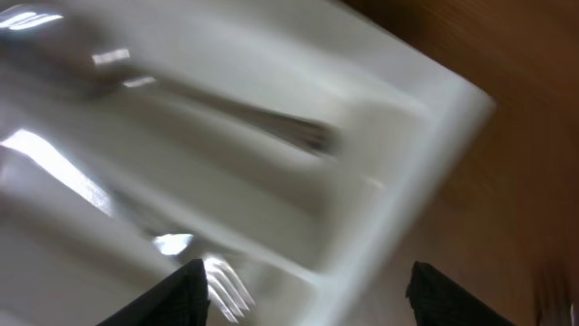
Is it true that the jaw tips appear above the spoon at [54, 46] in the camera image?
no

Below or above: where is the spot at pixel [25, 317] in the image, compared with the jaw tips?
below

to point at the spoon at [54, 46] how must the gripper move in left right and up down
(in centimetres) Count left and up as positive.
(+15.0, +5.6)

